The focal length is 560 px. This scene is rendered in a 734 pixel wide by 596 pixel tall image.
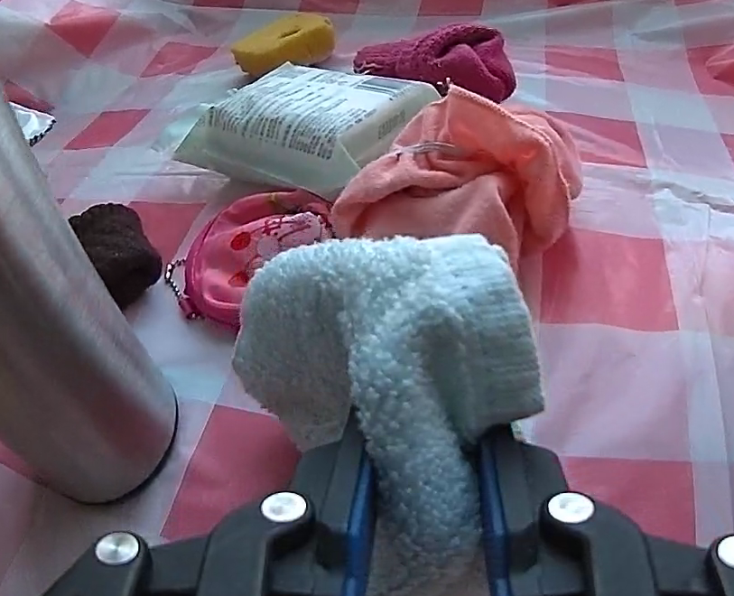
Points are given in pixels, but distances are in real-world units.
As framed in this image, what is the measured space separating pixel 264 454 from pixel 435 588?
0.318ft

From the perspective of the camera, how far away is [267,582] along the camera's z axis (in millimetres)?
67

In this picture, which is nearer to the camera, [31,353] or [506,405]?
[506,405]

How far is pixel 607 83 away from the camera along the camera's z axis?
12.77 inches

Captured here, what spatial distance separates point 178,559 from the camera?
74mm

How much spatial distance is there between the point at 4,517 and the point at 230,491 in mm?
98

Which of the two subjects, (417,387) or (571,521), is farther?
(417,387)

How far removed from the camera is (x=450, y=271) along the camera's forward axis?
0.358 ft

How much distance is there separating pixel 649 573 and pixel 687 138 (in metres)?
0.290

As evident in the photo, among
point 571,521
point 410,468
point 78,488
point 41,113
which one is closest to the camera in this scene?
point 571,521

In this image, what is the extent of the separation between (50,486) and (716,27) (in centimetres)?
49.7

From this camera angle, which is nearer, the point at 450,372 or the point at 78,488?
the point at 450,372

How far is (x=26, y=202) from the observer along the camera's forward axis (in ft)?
0.386

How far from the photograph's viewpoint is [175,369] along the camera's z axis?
0.688ft

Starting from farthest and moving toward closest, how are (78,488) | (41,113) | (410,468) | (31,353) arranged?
(41,113), (78,488), (31,353), (410,468)

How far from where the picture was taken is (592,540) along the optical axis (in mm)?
68

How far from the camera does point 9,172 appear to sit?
11.1cm

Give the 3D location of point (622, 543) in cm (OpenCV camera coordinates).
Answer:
(3.4, 3.5, 6.6)

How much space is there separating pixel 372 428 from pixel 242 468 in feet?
0.311

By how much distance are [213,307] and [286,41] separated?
0.752 ft

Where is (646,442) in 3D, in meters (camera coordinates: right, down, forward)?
(0.090, 0.049, 0.162)

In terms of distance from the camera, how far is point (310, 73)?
0.283 metres

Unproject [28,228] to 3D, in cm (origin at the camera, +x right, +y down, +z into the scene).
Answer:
(-8.5, -1.5, 11.9)
